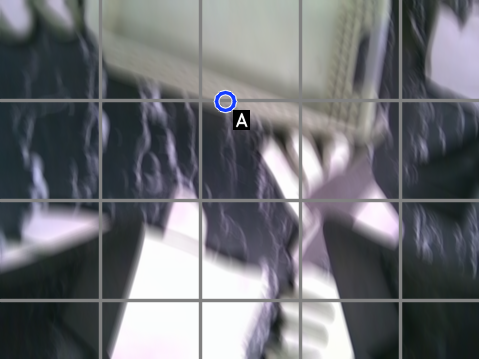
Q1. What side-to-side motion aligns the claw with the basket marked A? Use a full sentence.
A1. The TCP must translate sideways to align with the basket marked A, by 1.0 centimeters to the left.

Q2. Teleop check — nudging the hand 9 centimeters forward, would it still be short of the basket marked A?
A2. Yes.

